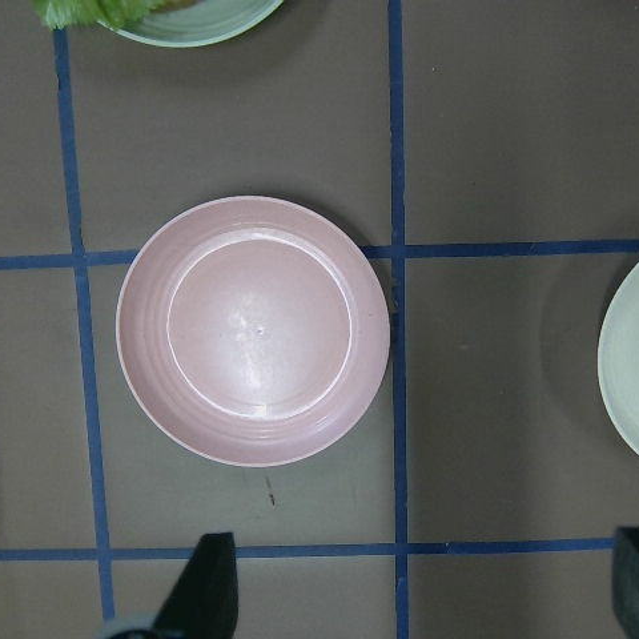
how far is the pink plate at column 254, row 320 off the gripper centerline, left or right (cm)? 10.6 left
I'd like to know the vertical offset, gripper frame, from my fingers' line to the pink plate at column 254, row 320. Report lengths in cm. 2.3 up
How far is it, along the gripper's heading, from the fingertips to the pink plate at column 254, row 320 (cm)? Leave out the unit. 32.2
